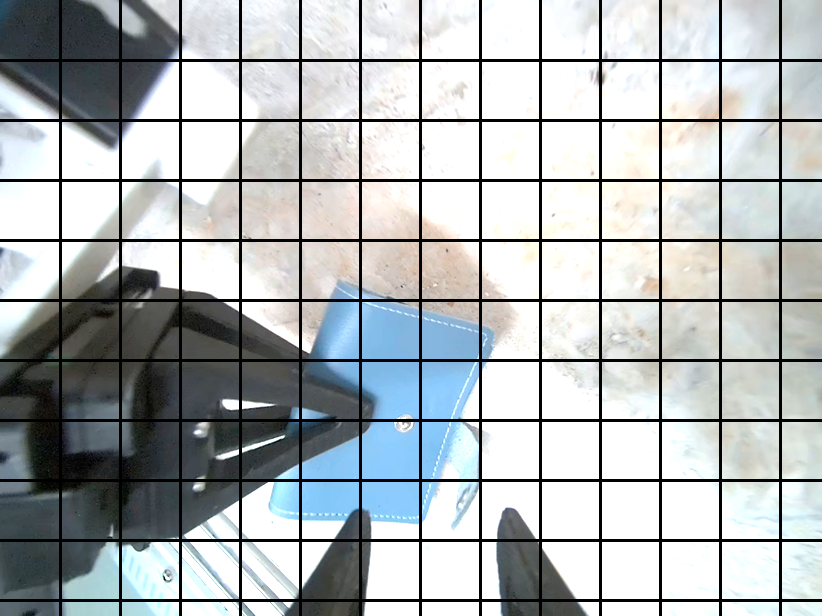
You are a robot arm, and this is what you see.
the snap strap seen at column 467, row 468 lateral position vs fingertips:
2 cm right.
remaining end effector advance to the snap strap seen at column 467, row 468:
6 cm.
